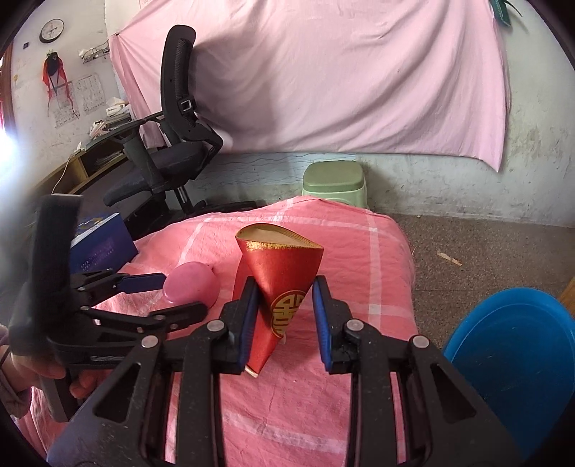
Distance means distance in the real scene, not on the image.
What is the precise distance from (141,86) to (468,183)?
5.935 ft

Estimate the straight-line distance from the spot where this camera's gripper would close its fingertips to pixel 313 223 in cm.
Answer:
12.2

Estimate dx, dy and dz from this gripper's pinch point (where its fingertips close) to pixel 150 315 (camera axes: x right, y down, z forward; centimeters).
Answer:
(-10.1, 2.8, 0.5)

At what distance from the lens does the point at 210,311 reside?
0.176 m

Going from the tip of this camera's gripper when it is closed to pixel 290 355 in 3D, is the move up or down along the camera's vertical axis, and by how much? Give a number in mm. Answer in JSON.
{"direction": "down", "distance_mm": 48}

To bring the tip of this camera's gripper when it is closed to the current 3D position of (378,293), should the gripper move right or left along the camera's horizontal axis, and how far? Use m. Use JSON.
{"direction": "right", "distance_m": 0.074}

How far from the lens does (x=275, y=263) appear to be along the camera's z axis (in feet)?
0.358

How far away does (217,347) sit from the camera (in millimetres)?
70

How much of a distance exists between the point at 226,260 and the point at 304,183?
2.066 ft

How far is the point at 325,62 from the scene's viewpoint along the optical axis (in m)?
0.656

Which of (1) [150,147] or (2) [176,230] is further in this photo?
(1) [150,147]

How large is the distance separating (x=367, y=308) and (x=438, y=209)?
41.55 inches

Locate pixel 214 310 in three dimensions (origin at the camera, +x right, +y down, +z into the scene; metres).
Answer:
(-0.060, 0.071, 0.176)

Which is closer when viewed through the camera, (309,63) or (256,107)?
(309,63)

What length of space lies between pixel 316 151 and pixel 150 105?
38.53 inches

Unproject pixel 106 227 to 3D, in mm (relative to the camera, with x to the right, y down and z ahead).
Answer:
(-257, -3, 245)

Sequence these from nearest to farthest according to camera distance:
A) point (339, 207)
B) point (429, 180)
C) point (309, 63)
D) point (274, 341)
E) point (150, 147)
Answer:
point (274, 341) → point (339, 207) → point (309, 63) → point (429, 180) → point (150, 147)

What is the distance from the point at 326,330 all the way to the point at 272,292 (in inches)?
1.47

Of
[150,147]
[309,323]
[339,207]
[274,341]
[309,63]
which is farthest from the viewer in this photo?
[150,147]

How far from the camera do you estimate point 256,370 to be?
108 millimetres

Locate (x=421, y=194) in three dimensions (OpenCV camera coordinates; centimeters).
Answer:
(65.9, -16.3, 90.0)

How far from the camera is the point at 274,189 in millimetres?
1165

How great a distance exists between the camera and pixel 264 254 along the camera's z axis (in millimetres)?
111

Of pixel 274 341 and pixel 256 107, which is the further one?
pixel 256 107

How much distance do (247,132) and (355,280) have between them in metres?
0.942

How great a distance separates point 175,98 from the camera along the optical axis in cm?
58.0

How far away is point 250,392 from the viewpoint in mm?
110
